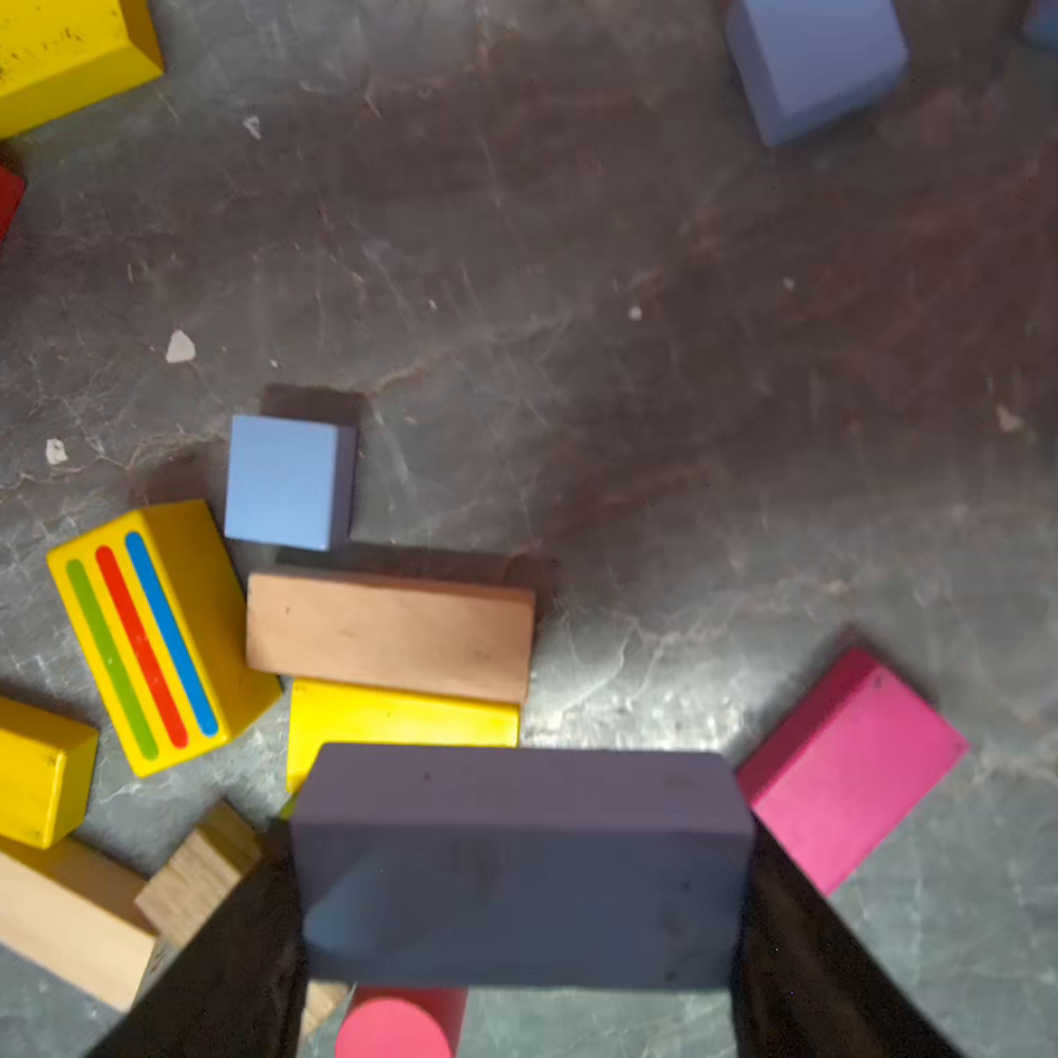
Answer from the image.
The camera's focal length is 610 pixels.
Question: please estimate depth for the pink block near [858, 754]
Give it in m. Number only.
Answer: 0.144

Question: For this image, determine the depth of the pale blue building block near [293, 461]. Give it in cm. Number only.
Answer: 15.4

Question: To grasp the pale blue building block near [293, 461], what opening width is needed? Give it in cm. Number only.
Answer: 3.1

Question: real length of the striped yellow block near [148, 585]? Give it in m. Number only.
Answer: 0.056

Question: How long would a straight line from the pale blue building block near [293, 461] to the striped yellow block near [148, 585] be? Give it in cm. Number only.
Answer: 4.3

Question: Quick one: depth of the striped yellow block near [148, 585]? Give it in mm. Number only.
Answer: 146

